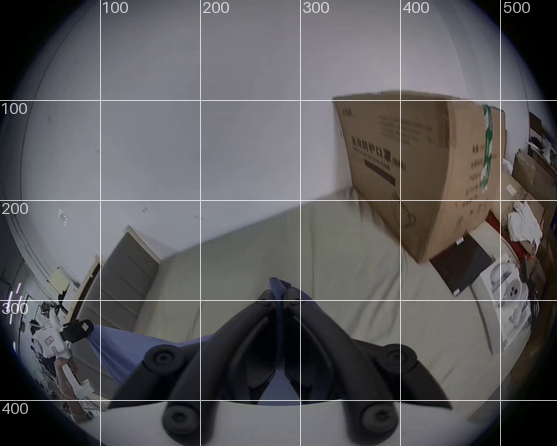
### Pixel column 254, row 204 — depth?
36.3 inches

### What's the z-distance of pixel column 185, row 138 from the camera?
26.1 inches

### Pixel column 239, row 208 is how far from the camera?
36.6 inches

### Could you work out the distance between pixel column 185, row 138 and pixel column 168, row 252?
34.2 inches

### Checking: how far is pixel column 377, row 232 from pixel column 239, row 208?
28.5 inches

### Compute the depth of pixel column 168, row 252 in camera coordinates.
42.7 inches

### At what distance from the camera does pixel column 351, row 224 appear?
26.7 inches

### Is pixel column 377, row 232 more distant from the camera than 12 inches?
Yes

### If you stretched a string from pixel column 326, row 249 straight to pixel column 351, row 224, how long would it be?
6.6 inches

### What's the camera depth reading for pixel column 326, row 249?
24.8 inches

